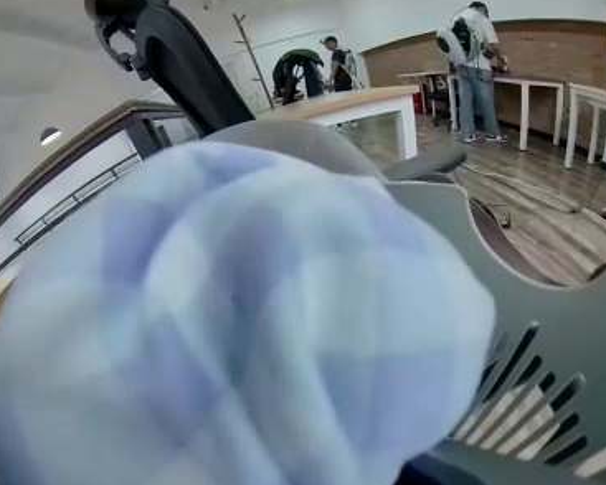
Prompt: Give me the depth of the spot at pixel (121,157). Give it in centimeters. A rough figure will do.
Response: Somewhere near 453 cm.

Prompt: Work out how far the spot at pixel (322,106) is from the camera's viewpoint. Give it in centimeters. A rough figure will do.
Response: That's 77 cm.

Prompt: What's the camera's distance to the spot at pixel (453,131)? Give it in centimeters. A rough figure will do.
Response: Around 283 cm.

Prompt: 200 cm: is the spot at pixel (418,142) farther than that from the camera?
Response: yes

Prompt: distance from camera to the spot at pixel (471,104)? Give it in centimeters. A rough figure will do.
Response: Maybe 227 cm.

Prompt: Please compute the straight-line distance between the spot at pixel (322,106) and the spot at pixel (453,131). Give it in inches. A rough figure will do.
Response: I get 113 in.

